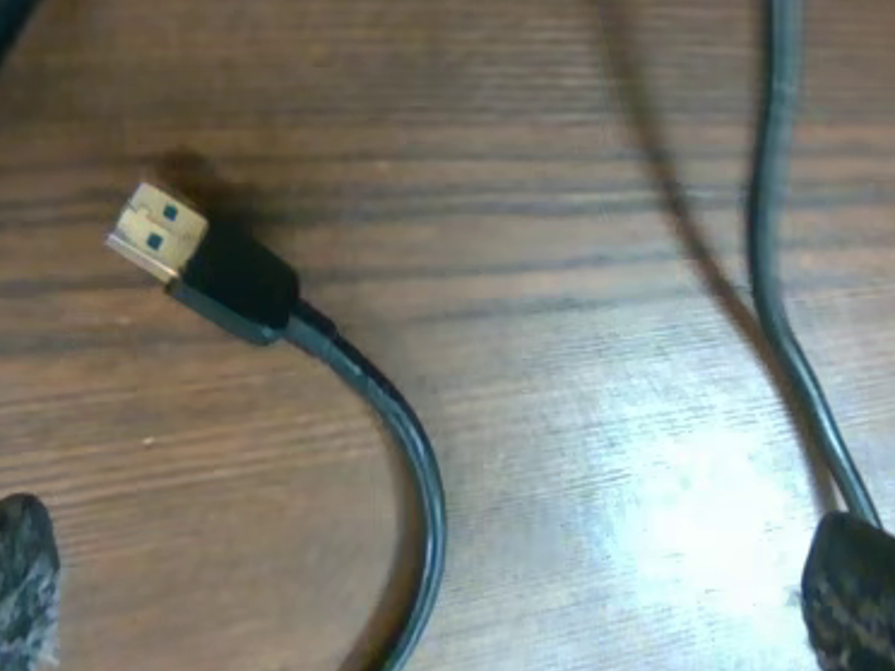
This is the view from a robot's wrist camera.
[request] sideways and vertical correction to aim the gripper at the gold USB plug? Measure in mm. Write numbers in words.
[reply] Left forty-seven millimetres; up twenty-two millimetres.
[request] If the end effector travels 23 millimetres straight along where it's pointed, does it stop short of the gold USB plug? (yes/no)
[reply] Yes.
